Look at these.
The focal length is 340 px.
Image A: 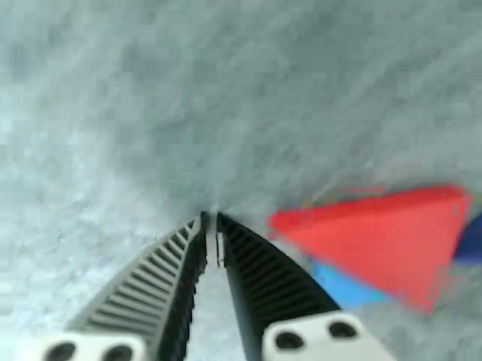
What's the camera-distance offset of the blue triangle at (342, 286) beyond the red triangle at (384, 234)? 0.021 m
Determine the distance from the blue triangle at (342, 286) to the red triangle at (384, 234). 0.033 m
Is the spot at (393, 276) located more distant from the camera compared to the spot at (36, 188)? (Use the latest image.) yes
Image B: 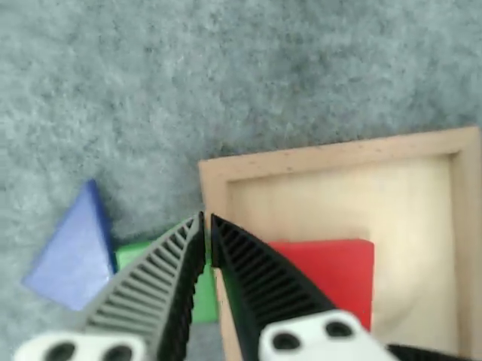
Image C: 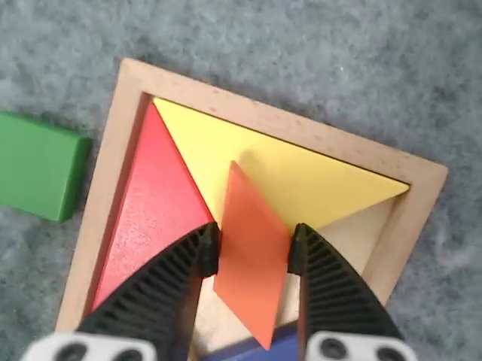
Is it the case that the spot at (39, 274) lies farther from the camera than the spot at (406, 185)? yes
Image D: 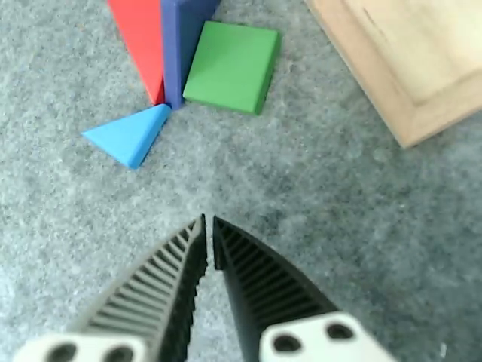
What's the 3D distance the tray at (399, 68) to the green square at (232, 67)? 0.068 m
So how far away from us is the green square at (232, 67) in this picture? 0.148 m
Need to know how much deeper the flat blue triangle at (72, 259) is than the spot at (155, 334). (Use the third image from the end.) 0.054 m
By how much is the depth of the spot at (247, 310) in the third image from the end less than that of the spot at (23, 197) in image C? 0.052 m
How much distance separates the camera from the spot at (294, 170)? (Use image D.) 0.145 m
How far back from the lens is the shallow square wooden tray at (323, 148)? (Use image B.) 0.137 m
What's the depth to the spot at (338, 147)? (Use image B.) 0.138 m
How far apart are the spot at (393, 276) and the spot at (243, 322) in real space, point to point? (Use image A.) 0.080 m
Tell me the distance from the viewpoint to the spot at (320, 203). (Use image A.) 0.117 m
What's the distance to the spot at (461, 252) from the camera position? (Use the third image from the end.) 0.154 m
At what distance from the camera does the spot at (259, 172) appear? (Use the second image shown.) 0.135 m
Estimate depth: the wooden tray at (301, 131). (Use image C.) 0.124 m
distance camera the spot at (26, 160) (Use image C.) 0.134 m
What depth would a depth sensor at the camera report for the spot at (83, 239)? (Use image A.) 0.113 m
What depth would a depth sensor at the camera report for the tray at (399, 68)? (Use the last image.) 0.134 m
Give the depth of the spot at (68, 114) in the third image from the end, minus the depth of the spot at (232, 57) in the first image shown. 0.051 m
